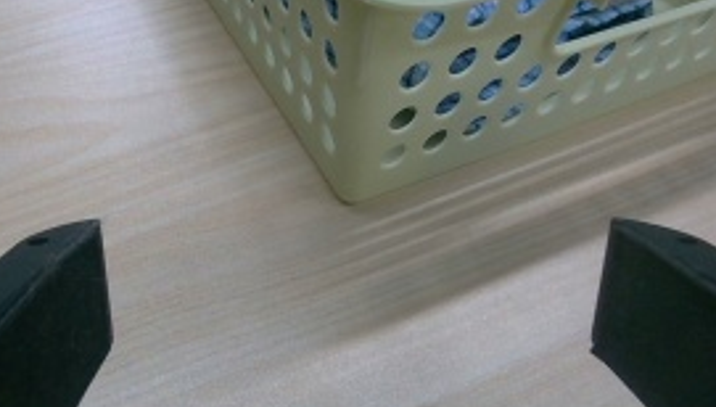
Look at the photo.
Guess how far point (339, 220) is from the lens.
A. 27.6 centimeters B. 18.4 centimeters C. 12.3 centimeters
B. 18.4 centimeters
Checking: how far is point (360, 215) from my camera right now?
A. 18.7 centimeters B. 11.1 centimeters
A. 18.7 centimeters
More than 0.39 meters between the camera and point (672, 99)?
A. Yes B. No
B. No
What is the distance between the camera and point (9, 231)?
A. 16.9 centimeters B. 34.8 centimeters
A. 16.9 centimeters
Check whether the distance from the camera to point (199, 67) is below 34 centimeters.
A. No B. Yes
B. Yes
